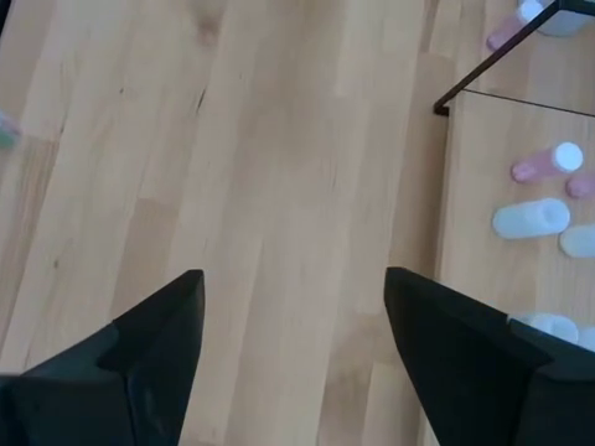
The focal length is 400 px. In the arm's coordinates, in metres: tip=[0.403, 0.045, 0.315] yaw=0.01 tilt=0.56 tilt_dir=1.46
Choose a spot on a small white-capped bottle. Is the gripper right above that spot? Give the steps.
Small white-capped bottle: pixel (532, 218)
Going straight down, the gripper lands at: (243, 295)
Gap right in the image: about 0.260 m
Gap up in the image: about 0.067 m
Image right, in the arm's axes = (cos(yaw), sin(yaw)) = (cos(0.01), sin(0.01)) = (1.000, 0.010)
Image up, in the arm's axes = (-sin(yaw), cos(yaw)) = (-0.010, 1.000)
Move = gap right * image right + gap up * image up = 0.260 * (1.000, 0.010) + 0.067 * (-0.010, 1.000) = (0.259, 0.070) m
New position = tip + move = (0.403, 0.045) + (0.259, 0.070) = (0.662, 0.115) m
Length of the move = sqrt(0.259^2 + 0.070^2) = 0.268 m
Lined up (within 0.02 m)? 0.268 >= 0.02, so no
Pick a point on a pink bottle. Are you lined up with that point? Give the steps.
Pink bottle: pixel (557, 161)
Going straight down, the gripper lands at: (243, 295)
Gap right in the image: about 0.282 m
Gap up in the image: about 0.118 m
Image right, in the arm's axes = (cos(yaw), sin(yaw)) = (cos(0.01), sin(0.01)) = (1.000, 0.010)
Image up, in the arm's axes = (-sin(yaw), cos(yaw)) = (-0.010, 1.000)
Move = gap right * image right + gap up * image up = 0.282 * (1.000, 0.010) + 0.118 * (-0.010, 1.000) = (0.281, 0.121) m
New position = tip + move = (0.403, 0.045) + (0.281, 0.121) = (0.684, 0.166) m
Length of the move = sqrt(0.281^2 + 0.121^2) = 0.306 m
Lined up (within 0.02 m)? 0.306 >= 0.02, so no
